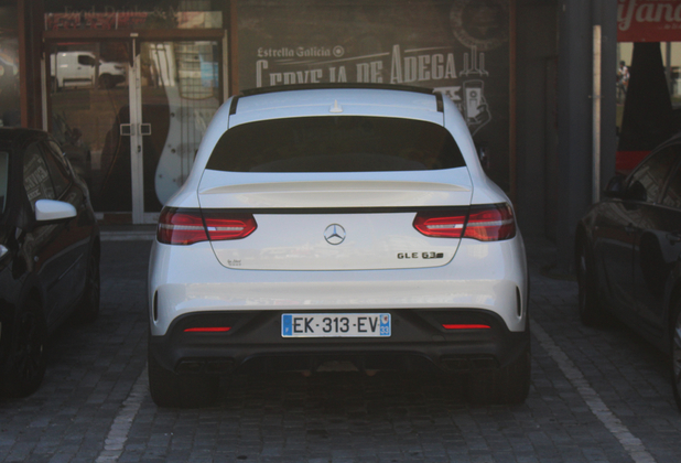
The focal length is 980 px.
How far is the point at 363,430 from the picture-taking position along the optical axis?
4863mm

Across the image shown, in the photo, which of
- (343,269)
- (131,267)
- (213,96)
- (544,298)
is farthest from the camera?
(213,96)

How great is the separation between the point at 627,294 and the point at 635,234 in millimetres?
414

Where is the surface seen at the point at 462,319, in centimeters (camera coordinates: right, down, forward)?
(56, 40, 446)

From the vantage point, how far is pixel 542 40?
12713mm

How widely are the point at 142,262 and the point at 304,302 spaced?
6602 millimetres

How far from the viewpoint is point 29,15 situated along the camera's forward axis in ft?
43.0

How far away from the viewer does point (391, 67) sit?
13.1 metres

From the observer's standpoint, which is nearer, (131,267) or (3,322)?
(3,322)

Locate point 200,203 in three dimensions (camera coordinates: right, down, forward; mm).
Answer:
(-646, -129, 4490)

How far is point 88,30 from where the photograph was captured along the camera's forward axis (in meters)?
13.2

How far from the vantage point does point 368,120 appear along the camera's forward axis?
16.5ft

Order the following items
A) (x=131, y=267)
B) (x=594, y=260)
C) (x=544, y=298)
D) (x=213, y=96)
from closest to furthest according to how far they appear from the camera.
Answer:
(x=594, y=260), (x=544, y=298), (x=131, y=267), (x=213, y=96)

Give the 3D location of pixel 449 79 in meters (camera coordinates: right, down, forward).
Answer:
(1.46, -2.03, 13.09)

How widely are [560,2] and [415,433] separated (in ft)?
19.4

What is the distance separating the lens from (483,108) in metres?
13.1

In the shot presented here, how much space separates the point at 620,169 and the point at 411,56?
310 cm

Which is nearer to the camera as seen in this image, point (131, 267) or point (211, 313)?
point (211, 313)

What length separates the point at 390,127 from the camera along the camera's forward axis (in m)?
5.02

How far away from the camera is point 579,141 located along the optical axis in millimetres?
9331

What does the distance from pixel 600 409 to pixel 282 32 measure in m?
8.85

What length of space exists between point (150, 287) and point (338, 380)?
158cm

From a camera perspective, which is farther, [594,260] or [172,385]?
[594,260]
